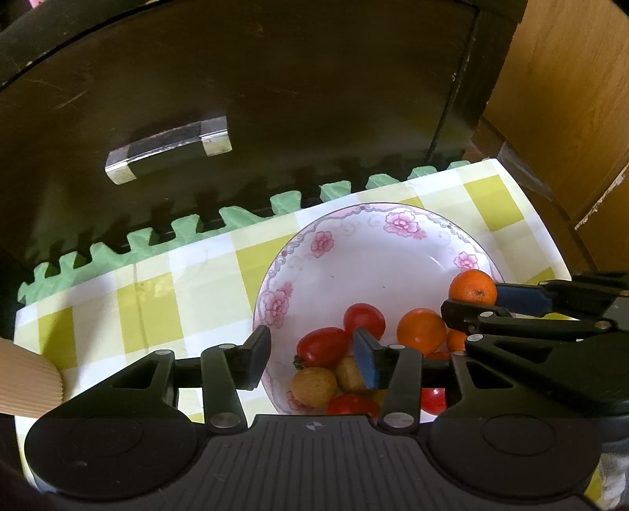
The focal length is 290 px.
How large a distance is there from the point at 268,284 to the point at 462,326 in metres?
0.12

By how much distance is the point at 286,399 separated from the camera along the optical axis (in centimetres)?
16.3

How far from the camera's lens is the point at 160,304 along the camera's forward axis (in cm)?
21.2

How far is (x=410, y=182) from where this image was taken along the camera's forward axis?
26.2cm

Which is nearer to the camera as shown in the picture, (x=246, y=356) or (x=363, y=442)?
(x=363, y=442)

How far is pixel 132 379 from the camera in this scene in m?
0.07

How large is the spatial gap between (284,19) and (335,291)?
0.19 meters

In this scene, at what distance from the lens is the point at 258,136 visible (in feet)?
0.66

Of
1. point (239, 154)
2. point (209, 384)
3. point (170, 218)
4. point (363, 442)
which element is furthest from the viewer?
point (170, 218)

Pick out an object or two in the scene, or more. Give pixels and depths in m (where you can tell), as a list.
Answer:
- orange tomato [421, 331]: 0.175 m
- ribbed pink cylinder [24, 381]

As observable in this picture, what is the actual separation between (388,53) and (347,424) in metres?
0.21

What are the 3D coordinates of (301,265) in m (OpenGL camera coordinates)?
(-0.009, 0.000, -0.206)

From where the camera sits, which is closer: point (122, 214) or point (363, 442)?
point (363, 442)

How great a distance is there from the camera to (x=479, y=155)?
743 mm

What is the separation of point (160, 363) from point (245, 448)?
5.1 cm

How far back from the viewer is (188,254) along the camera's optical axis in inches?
9.08

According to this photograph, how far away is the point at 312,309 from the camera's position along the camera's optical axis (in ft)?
0.67

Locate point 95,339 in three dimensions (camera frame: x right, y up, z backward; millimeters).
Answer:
(-186, -63, -195)
